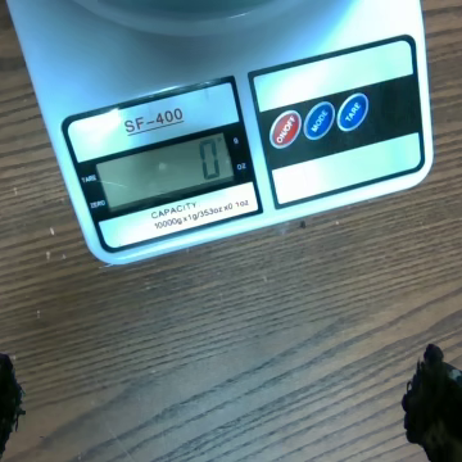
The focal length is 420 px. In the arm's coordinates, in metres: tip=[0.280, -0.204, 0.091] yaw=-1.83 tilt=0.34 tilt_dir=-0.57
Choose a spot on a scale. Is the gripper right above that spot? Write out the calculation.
Scale: at (236, 108)
Where the gripper would land: (198, 277)
Offset right in the image ≈ 0.014 m
Offset up in the image ≈ 0.073 m
Image right, in the arm's axes = (cos(yaw), sin(yaw)) = (cos(-1.83), sin(-1.83)) = (-0.256, -0.967)
Image up, in the arm's axes = (-sin(yaw), cos(yaw)) = (0.967, -0.256)
Move = offset right × image right + offset up × image up = 0.014 × (-0.256, -0.967) + 0.073 × (0.967, -0.256) = (0.067, -0.032) m
Goal = tip + move = (0.280, -0.204) + (0.067, -0.032) = (0.347, -0.236) m
Distance to move = √(0.067² + (-0.032)²) = 0.074 m
Lined up (within 0.02 m)? 0.074 ≥ 0.02, so no
